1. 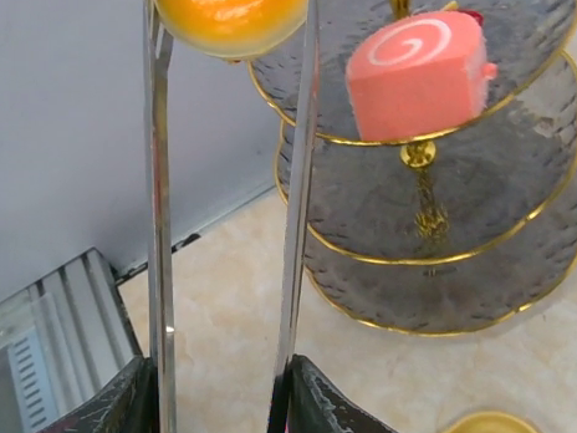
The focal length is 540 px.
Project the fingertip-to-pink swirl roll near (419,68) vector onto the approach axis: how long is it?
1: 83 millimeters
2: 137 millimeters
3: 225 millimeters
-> 2: 137 millimeters
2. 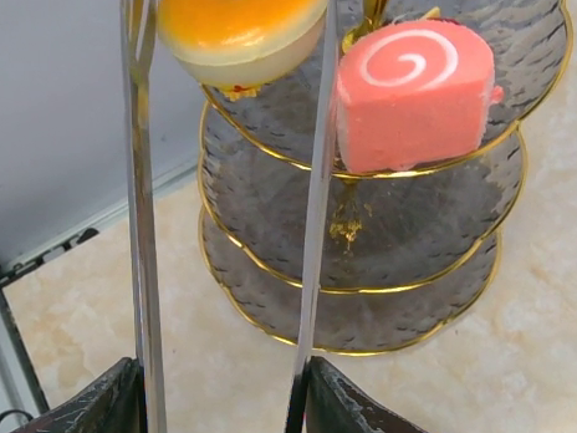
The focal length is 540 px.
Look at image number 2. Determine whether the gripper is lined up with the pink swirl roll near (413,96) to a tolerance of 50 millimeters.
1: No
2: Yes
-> 1: No
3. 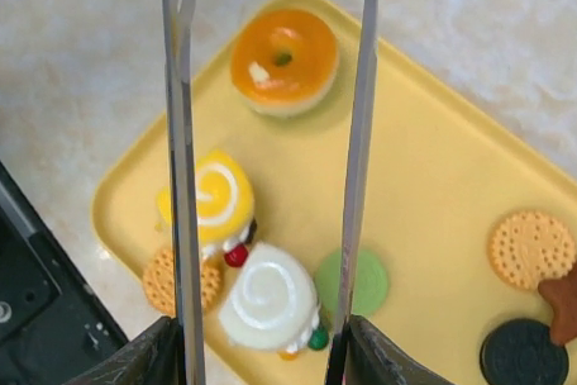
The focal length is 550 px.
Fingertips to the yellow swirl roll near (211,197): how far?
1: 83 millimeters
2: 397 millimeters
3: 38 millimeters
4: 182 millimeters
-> 4: 182 millimeters
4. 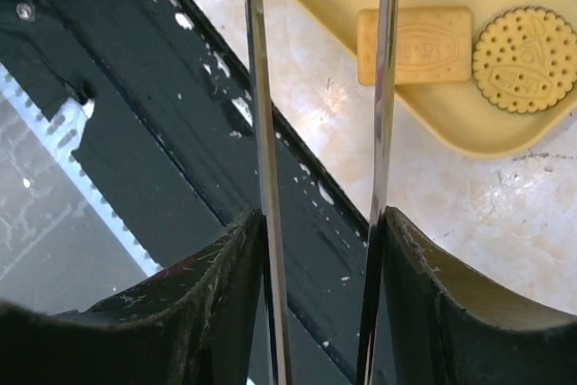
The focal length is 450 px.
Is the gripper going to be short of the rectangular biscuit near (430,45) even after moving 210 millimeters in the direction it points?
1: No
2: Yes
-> 1: No
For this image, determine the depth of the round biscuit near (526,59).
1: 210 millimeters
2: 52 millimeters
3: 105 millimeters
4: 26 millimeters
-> 1: 210 millimeters
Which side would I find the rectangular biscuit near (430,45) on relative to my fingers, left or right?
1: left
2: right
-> 2: right
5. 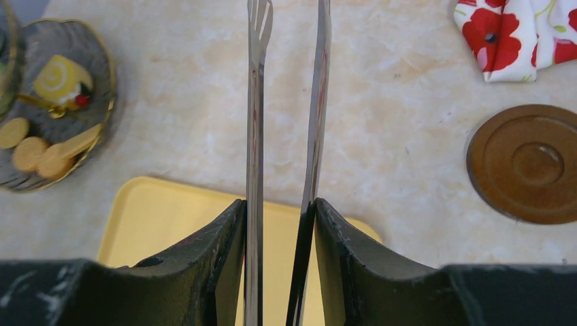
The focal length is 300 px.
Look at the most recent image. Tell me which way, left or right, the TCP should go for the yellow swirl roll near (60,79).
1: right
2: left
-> 2: left
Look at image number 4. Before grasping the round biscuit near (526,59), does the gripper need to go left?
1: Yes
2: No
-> 2: No
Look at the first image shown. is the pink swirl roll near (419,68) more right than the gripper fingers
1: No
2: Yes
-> 2: Yes
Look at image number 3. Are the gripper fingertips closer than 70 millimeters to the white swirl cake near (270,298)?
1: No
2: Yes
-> 1: No
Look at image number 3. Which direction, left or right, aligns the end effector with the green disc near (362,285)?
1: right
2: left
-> 1: right
